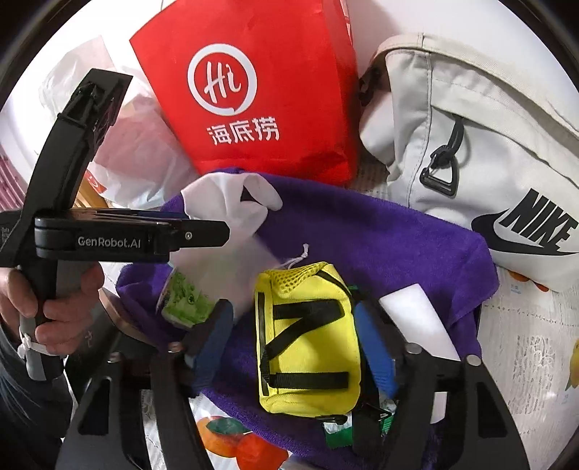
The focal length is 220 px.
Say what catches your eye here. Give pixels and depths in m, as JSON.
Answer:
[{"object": "green packet", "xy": [185, 300], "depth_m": 0.170}, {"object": "white block", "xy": [416, 318], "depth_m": 0.106}, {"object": "red bag", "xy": [261, 90], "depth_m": 0.171}, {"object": "grey Nike bag", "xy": [470, 152], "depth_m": 0.116}, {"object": "yellow pouch", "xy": [308, 340], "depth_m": 0.132}]

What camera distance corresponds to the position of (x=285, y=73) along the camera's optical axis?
15.0cm

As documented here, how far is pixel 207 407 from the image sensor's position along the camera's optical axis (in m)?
0.143

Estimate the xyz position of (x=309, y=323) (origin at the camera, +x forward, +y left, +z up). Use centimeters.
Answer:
(13.6, -1.0, -5.0)

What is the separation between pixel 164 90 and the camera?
18.8 cm

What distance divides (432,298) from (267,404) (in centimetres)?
15.1

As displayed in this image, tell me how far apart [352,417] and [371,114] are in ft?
0.820

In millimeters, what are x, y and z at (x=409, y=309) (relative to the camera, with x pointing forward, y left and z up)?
(110, -65, -36)

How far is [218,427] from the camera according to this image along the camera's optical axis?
0.131 m

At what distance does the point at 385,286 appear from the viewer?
17.7cm

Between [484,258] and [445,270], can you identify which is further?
[445,270]

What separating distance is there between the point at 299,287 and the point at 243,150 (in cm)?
18.2

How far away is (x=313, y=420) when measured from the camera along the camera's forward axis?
4.76 inches

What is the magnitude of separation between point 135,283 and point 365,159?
33.8 cm

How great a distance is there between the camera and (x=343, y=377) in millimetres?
110

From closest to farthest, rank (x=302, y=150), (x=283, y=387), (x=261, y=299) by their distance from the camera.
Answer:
1. (x=283, y=387)
2. (x=261, y=299)
3. (x=302, y=150)

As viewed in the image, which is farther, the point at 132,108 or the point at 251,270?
the point at 132,108

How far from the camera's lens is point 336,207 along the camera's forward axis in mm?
220
